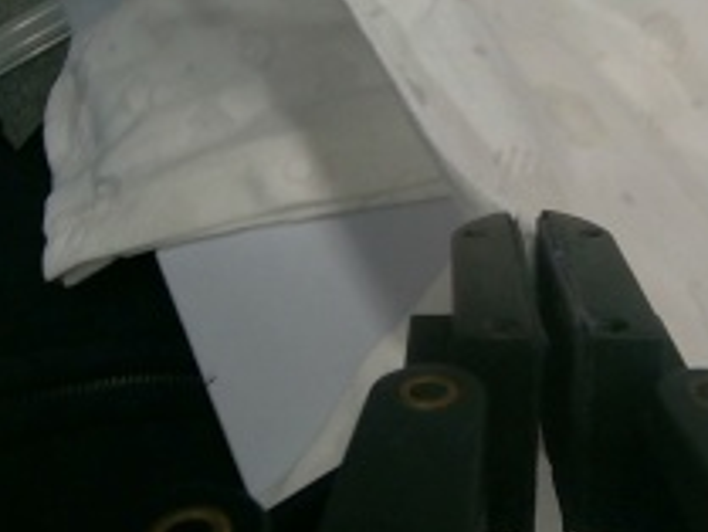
For this image, determine the depth of the spot at pixel column 45, row 448.
[1] 0.223 meters
[2] 0.336 meters
[1] 0.223 meters
For this image, determine the depth of the spot at pixel column 293, row 66.
[1] 0.122 meters
[2] 0.247 meters
[2] 0.247 meters
For this image, determine the depth of the spot at pixel column 215, row 296.
[1] 0.225 meters
[2] 0.391 meters
[1] 0.225 meters
For this image, determine the depth of the spot at pixel column 127, row 171.
[1] 0.520 meters
[2] 0.250 meters
[3] 1.079 meters
[4] 0.120 meters
[2] 0.250 meters
For this image, determine the depth of the spot at pixel column 5, row 49.
[1] 1.221 meters
[2] 0.736 meters
[1] 1.221 meters
For this image, determine the depth of the spot at pixel column 577, row 421.
[1] 0.109 meters
[2] 0.055 meters
[3] 0.039 meters
[4] 0.077 meters
[4] 0.077 meters
What distance is the spot at pixel column 96, row 442 from the camera at?
[1] 0.882 meters
[2] 0.442 meters
[3] 0.222 meters
[4] 0.111 meters
[3] 0.222 meters
